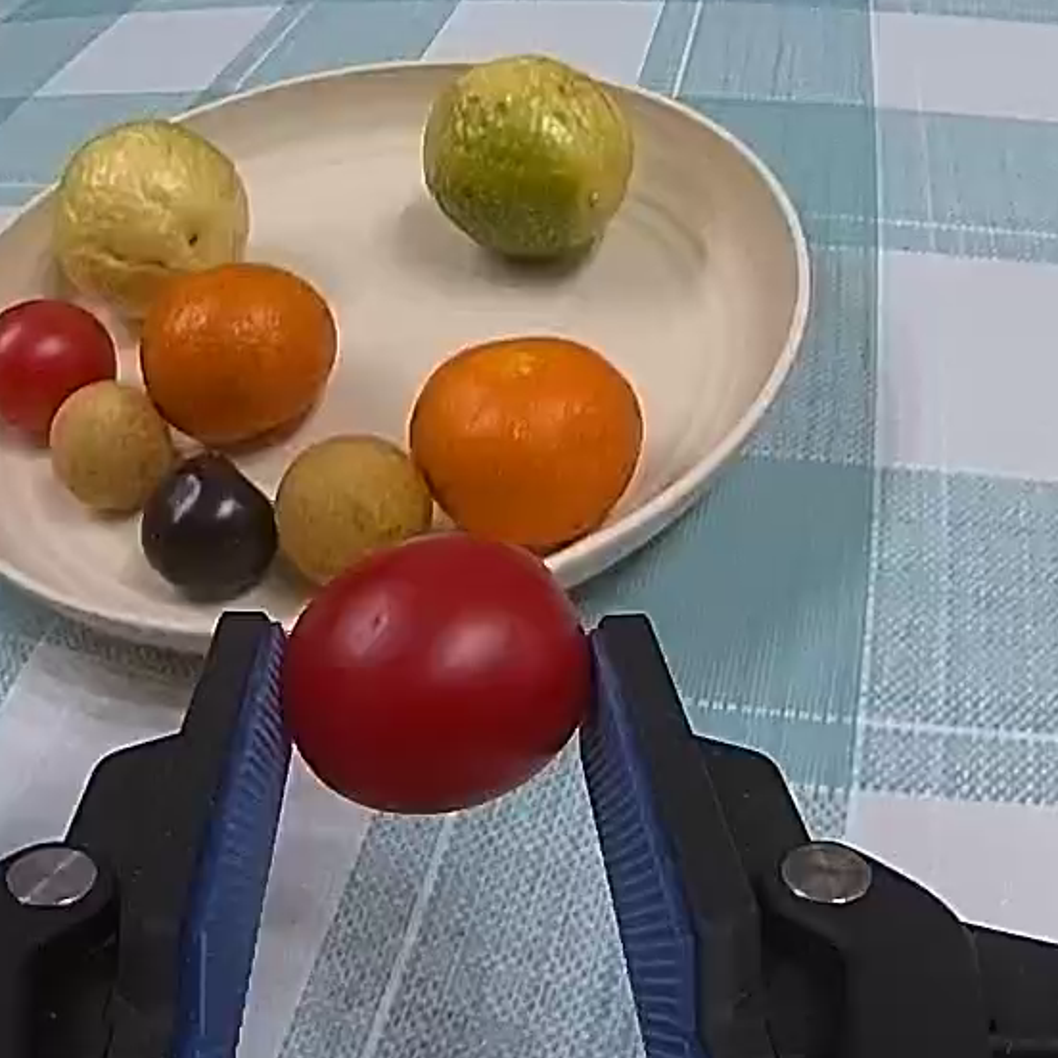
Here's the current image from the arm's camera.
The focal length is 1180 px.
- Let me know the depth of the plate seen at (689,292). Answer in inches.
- From the viewpoint of this photo, the plate seen at (689,292) is 10.5 inches away.
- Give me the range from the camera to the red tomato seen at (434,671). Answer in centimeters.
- The red tomato seen at (434,671) sits 10.8 centimeters from the camera.
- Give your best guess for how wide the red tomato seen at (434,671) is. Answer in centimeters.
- Width-wise, the red tomato seen at (434,671) comes in at 3.0 centimeters.
